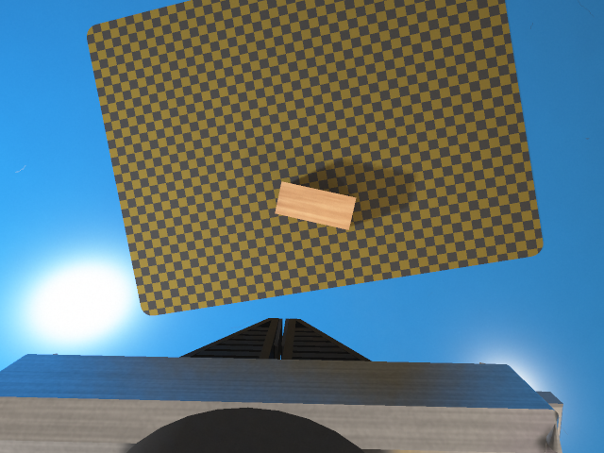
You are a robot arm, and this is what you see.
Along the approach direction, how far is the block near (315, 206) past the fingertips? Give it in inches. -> 8.3 in
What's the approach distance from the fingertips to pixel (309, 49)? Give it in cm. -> 26.3 cm
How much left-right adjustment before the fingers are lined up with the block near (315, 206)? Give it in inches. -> 0.6 in right
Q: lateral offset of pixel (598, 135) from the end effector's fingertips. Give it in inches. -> 10.4 in right
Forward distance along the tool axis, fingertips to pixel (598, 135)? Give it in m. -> 0.232 m
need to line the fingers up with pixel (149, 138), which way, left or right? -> Left
